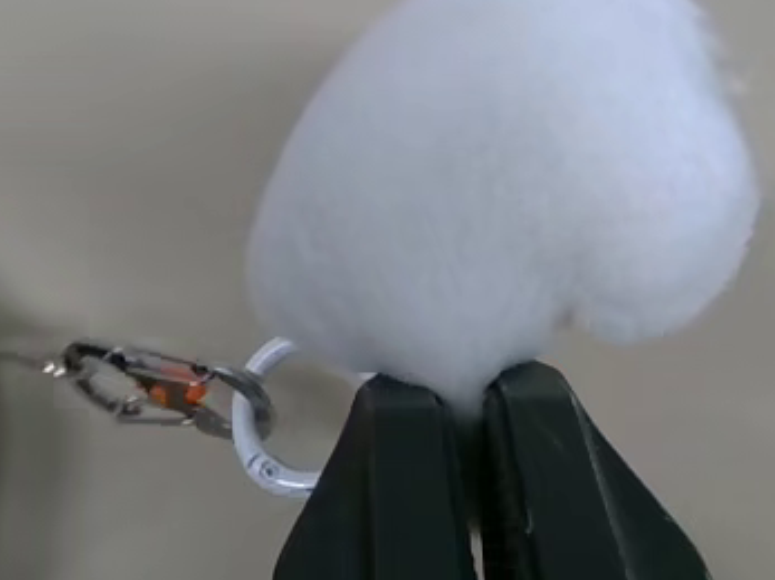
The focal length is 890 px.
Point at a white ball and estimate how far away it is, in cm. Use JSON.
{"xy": [521, 161], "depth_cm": 8.7}
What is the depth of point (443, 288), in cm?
8.6
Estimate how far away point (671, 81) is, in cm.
9.1
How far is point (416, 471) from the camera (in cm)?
7.2
